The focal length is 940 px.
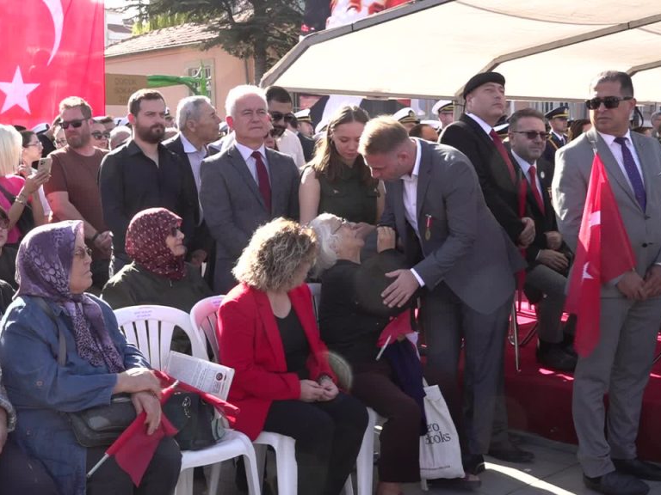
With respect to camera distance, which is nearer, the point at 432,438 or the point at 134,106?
the point at 432,438

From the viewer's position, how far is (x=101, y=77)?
9.66 m

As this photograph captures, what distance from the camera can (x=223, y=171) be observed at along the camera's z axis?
5430mm

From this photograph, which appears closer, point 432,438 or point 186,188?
point 432,438

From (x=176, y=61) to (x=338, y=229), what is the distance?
1216 inches

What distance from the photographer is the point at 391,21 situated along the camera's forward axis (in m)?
6.21

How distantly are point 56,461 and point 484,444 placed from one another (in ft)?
8.31

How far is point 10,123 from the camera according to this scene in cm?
899

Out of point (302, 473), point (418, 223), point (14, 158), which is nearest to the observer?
point (302, 473)

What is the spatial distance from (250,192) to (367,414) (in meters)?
1.63

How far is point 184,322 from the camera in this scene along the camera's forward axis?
4.51 m

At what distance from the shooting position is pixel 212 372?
4067 mm

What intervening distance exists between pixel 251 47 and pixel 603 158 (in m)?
23.1

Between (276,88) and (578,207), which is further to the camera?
(276,88)

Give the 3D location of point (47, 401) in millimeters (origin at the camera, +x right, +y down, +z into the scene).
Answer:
(-1076, 589, 3525)

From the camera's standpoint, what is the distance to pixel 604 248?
15.7 feet

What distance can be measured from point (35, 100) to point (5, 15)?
85cm

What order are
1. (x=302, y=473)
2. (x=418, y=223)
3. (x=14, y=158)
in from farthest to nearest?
(x=14, y=158) > (x=418, y=223) > (x=302, y=473)

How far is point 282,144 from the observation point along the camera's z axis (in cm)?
736

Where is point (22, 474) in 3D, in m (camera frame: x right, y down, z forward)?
(-1.14, 0.84, 3.41)

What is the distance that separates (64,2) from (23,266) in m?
6.54

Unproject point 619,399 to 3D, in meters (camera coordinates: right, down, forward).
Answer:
(1.53, 0.81, 5.06)

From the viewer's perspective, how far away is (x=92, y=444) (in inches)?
142
